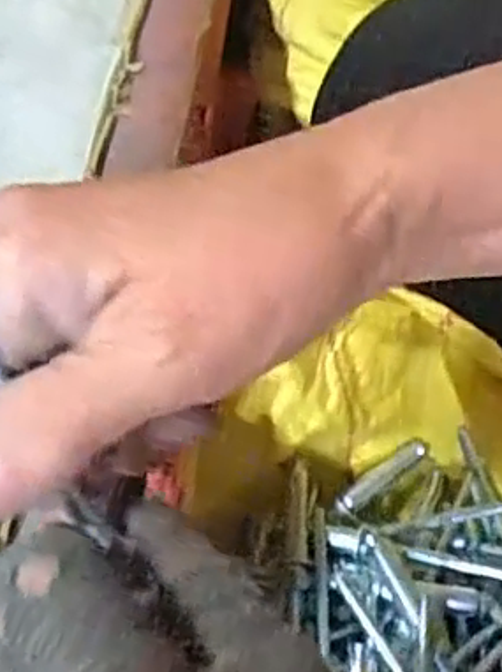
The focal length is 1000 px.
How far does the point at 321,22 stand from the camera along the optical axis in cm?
53.2

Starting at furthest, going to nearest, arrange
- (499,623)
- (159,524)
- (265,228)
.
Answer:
(499,623)
(159,524)
(265,228)

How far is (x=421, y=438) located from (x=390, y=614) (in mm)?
92

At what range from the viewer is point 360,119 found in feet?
0.830

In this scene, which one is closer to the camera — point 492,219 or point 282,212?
point 282,212

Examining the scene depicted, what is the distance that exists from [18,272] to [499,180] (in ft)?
0.405

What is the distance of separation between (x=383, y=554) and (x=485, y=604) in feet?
0.170

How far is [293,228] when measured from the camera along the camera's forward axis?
0.734 ft

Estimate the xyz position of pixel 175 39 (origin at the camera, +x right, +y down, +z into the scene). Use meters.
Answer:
(-0.037, -0.143, 0.476)

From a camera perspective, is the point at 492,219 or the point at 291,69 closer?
the point at 492,219

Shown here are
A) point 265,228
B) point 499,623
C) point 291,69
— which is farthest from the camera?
point 291,69

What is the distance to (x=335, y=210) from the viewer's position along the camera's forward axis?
230 millimetres

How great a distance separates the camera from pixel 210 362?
21.7 centimetres

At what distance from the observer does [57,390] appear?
0.217 metres

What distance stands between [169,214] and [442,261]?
0.086 metres

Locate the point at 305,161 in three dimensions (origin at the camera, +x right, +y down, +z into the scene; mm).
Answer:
(13, -42, 235)

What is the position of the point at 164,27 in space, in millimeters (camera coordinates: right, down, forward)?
(-41, -149, 474)

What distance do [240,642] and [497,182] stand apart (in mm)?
130

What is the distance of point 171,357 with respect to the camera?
8.48 inches

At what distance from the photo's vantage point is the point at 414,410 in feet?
1.649

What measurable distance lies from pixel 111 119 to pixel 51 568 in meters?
0.272

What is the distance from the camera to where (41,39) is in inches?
19.10
